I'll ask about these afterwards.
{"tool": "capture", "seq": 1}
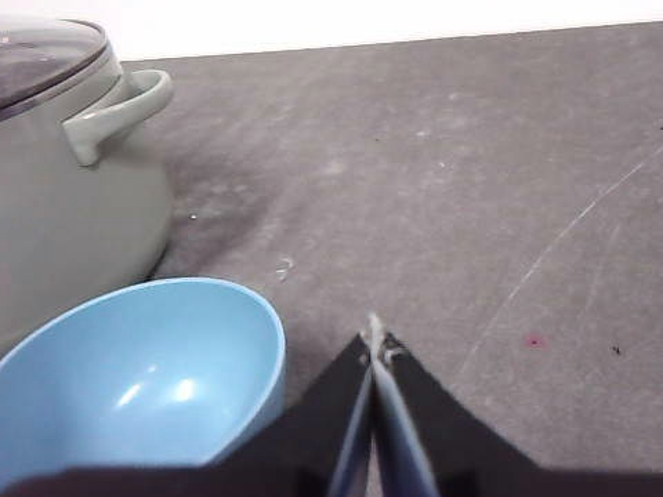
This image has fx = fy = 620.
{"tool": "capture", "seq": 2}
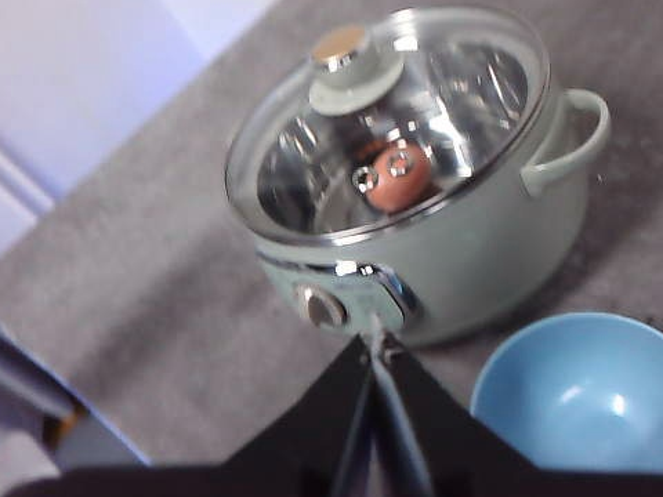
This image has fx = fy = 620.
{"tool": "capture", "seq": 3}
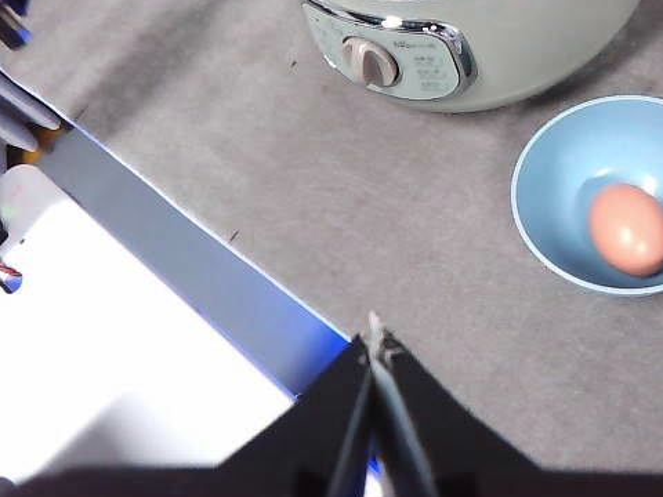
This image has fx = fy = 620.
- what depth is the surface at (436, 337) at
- 15.8in.
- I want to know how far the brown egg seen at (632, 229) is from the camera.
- 13.4in.
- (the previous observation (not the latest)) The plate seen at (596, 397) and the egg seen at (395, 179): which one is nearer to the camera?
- The plate.
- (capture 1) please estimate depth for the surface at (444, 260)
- 14.5in.
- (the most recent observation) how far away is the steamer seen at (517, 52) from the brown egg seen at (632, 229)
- 4.8in.
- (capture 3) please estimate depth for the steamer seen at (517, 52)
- 14.1in.
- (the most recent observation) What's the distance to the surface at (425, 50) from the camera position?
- 13.8in.
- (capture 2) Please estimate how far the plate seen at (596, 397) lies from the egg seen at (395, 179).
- 8.0in.
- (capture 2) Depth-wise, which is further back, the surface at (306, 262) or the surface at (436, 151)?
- The surface at (436, 151).
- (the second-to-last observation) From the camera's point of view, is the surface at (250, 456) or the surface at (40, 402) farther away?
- The surface at (40, 402).
